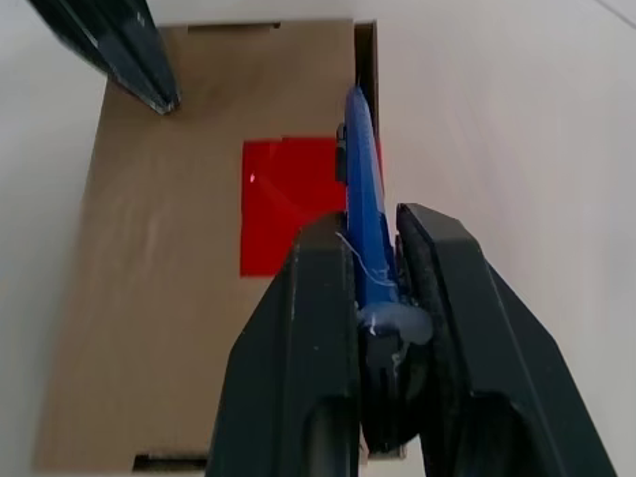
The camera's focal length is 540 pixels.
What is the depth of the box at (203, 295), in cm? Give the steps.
Real size ≈ 14.1 cm
Opposite edges: (170, 469), (256, 25)
Apparent size = sqrt((256 - 170)^2 + (469 - 25)^2) = 452 px
Depth = focal length * real size / apparent size = 540 * 14.1 / 452 = 16.8 cm
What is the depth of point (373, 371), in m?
0.064
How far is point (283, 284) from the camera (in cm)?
7.2
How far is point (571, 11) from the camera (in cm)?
27.7
